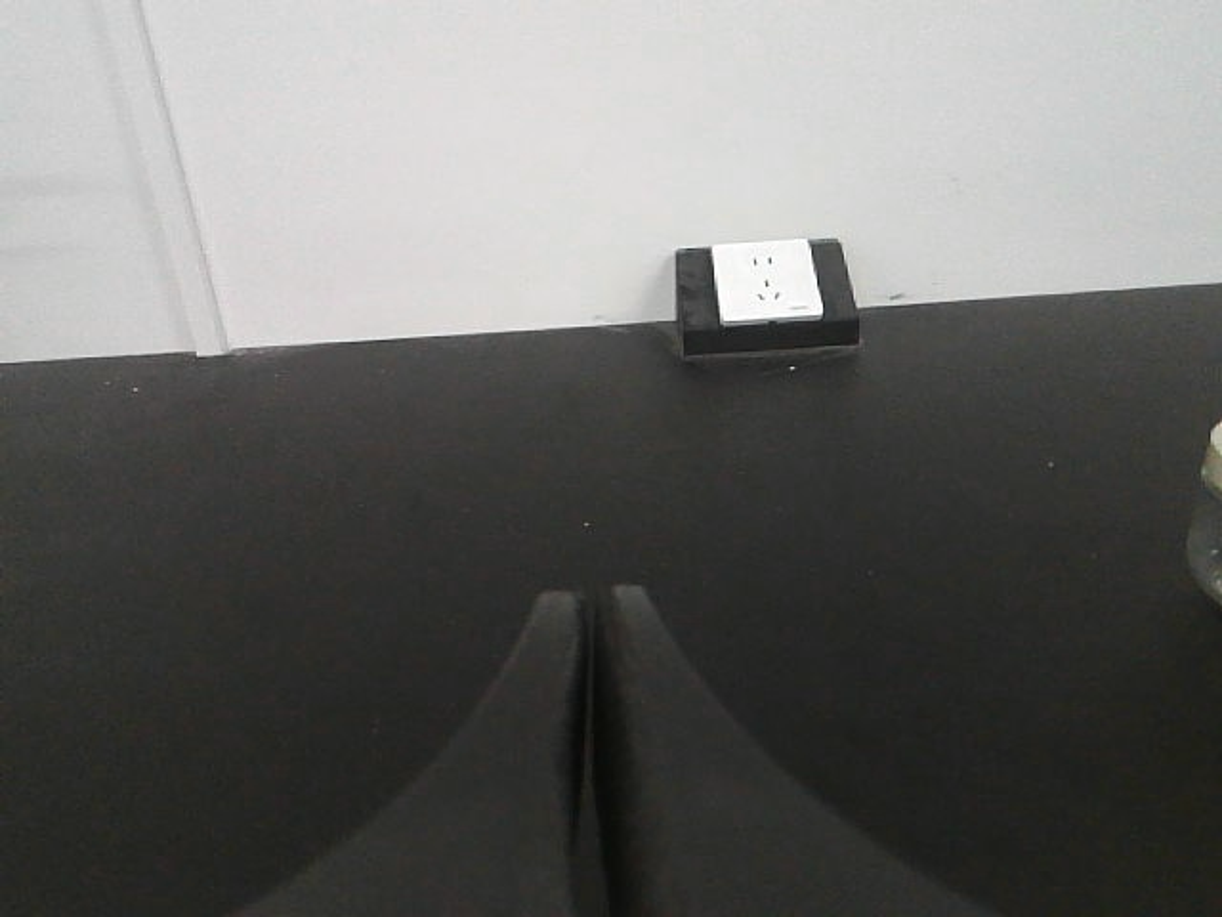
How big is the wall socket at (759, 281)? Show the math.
Actual size ~ 8.4 cm
Endpoints: (716, 285), (815, 278)
Size in pixels = sqrt((815 - 716)**2 + (285 - 278)**2) = 99 px
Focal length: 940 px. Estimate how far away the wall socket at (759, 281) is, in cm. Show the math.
Distance from the camera = focal length * actual size / size in pixels = 940 * 8.4 / 99 = 79.8 cm
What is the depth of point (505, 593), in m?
0.503
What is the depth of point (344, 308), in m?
0.861
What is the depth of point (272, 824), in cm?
37.4
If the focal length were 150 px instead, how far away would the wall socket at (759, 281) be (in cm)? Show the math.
Distance from the camera = focal length * actual size / size in pixels = 150 * 8.4 / 99 = 12.7 cm
